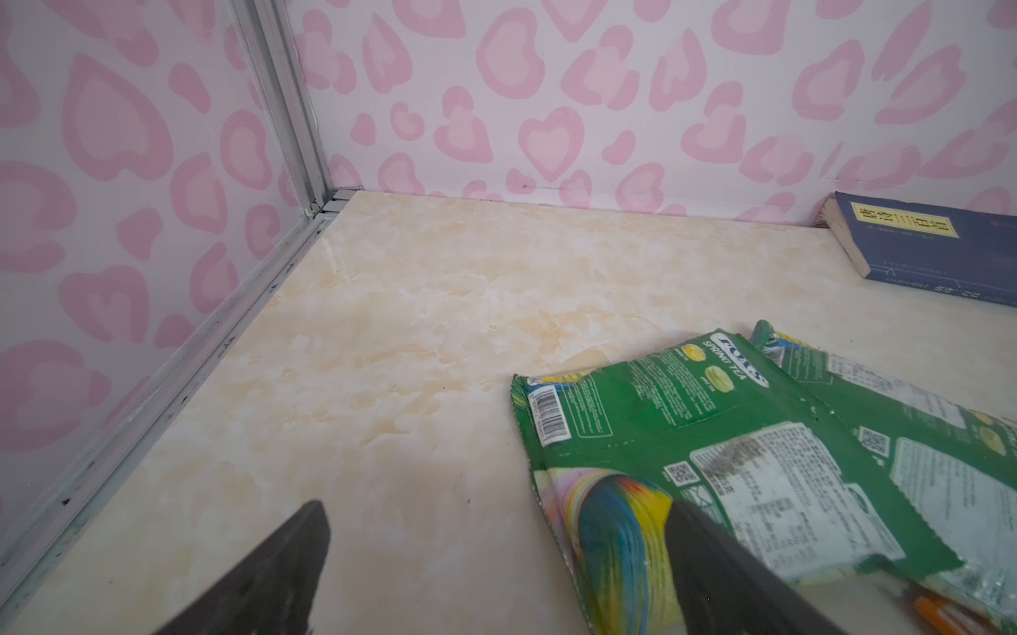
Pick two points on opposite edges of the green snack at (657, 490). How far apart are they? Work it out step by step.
Actual size ~ 16.6 cm
Edge pixels: (545, 516), (859, 445)
Size in the image = sqrt((859 - 545)**2 + (516 - 445)**2) = 322 px
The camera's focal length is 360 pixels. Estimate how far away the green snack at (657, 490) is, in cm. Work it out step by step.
Distance = focal length * actual size / size in the image = 360 * 16.6 / 322 = 18.6 cm
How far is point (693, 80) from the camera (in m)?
0.359
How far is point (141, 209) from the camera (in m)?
0.273
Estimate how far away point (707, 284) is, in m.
0.325
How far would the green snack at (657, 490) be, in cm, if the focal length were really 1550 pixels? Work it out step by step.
Distance = focal length * actual size / size in the image = 1550 * 16.6 / 322 = 79.9 cm
